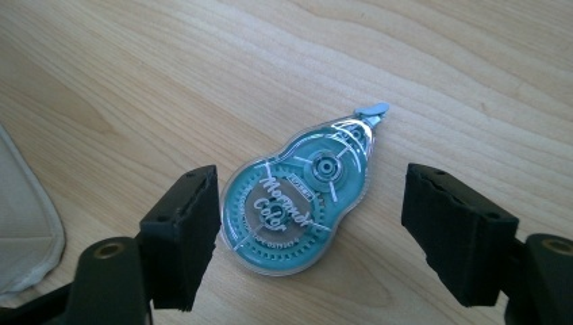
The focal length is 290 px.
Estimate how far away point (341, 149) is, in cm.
13.1
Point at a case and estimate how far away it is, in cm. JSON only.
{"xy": [23, 224], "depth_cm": 13.4}
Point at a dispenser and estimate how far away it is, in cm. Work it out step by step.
Position in the image: (304, 197)
Opposite edges: (289, 143), (336, 227)
Span in pixels = sqrt((336 - 289)^2 + (227 - 143)^2) = 96 px
Real span ≈ 4.2 cm
Depth = focal length * real span / span in pixels = 290 * 4.2 / 96 = 12.7 cm
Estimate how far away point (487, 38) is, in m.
0.15
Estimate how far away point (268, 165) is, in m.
0.13
